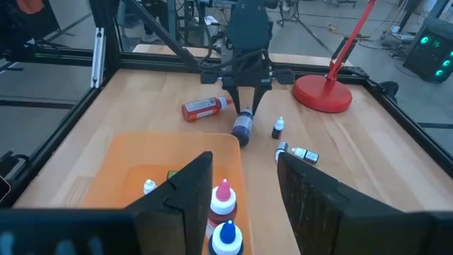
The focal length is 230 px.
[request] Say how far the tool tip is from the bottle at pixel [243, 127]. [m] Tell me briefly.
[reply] Something like 0.325 m.
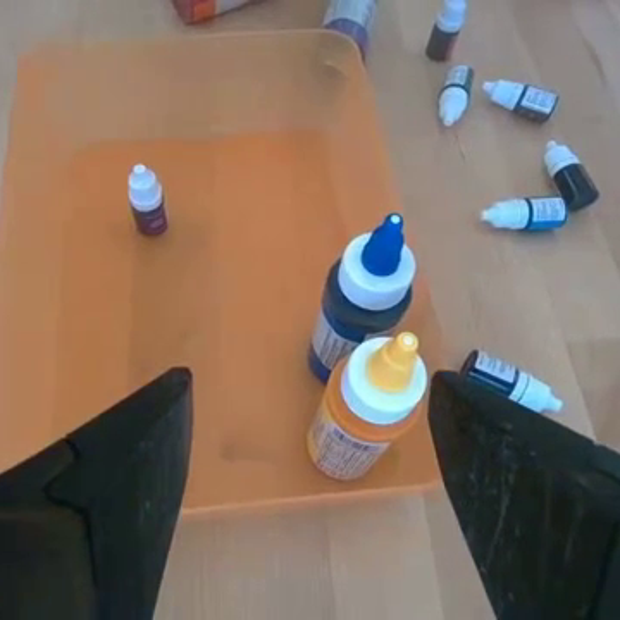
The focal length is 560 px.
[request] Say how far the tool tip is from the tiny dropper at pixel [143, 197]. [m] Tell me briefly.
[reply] Something like 0.215 m.
